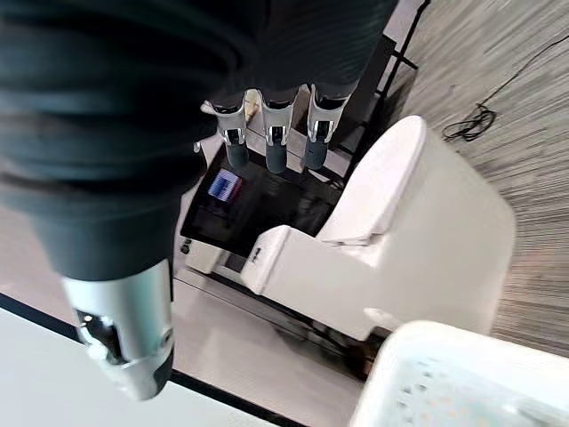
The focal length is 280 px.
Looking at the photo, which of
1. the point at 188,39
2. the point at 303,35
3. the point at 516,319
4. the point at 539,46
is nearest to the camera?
the point at 188,39

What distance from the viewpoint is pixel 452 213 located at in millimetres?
721

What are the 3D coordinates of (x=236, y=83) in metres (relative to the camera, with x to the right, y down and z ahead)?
(-0.009, -0.039, 0.076)

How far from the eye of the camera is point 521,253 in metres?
0.72

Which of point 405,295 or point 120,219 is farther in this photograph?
point 405,295

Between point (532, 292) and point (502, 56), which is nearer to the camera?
point (532, 292)

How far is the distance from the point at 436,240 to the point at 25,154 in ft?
2.60

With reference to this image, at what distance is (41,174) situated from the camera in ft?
0.18

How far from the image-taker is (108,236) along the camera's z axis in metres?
0.06

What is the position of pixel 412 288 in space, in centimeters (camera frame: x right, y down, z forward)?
(33.6, 14.5, 66.7)

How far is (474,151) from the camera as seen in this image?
1.10m

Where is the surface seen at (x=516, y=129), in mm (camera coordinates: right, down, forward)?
(840, -336, 958)

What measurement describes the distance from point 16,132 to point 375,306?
0.69 metres

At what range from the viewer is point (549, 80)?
3.020 feet

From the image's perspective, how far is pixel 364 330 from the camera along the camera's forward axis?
0.63 m

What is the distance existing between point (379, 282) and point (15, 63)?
693mm

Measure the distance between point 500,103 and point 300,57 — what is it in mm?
1440

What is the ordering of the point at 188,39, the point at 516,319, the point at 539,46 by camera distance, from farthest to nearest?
the point at 539,46 > the point at 516,319 > the point at 188,39

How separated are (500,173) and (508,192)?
100 millimetres

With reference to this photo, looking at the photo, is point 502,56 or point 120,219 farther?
point 502,56

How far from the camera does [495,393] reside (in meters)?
0.22

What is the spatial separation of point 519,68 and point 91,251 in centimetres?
159.2

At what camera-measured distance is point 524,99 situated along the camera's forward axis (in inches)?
39.04
